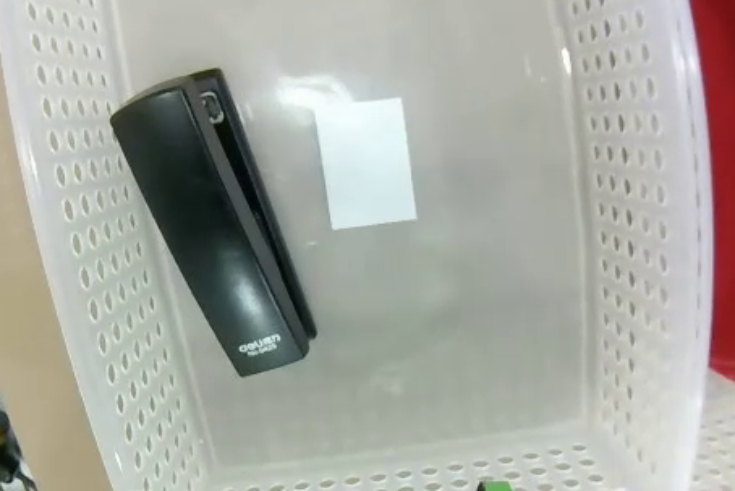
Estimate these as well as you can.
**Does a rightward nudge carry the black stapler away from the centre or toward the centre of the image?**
Toward the centre.

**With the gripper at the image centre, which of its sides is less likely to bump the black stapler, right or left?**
Right.

